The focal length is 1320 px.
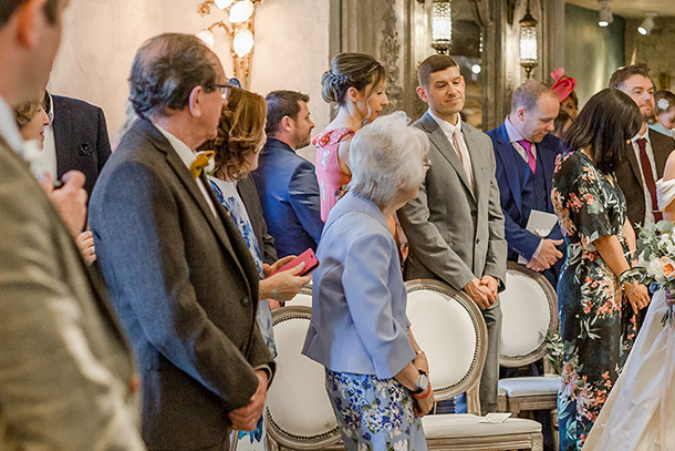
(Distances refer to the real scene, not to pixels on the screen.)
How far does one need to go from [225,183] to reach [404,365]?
75 centimetres

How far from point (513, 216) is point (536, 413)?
112cm

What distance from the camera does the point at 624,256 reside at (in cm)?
576

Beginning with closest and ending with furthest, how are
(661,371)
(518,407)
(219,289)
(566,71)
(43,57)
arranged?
(43,57) → (219,289) → (661,371) → (518,407) → (566,71)

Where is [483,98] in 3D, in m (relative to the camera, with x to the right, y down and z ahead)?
(1.27, -1.11, 11.45)

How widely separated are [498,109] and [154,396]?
8.94m

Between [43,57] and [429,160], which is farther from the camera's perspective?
[429,160]

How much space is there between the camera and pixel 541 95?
281 inches

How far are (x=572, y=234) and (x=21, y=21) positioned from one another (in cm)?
427

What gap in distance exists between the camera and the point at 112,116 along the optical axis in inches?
329

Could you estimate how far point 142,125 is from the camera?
3164 mm

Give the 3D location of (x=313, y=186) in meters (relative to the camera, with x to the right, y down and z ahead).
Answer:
(-0.11, -0.17, 5.87)

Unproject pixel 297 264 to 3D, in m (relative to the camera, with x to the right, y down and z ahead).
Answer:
(-0.12, 0.12, 4.10)

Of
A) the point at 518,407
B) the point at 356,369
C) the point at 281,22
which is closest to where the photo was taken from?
the point at 356,369

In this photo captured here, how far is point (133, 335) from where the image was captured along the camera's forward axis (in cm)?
306

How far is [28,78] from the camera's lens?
1.78 m

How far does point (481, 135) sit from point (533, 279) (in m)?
0.74

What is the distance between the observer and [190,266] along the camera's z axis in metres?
3.07

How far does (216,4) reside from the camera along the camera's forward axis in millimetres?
8830

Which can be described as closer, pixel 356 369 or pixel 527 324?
pixel 356 369

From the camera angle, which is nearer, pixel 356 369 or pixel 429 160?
pixel 356 369

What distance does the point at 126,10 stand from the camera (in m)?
8.53

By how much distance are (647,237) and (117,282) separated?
2741 millimetres
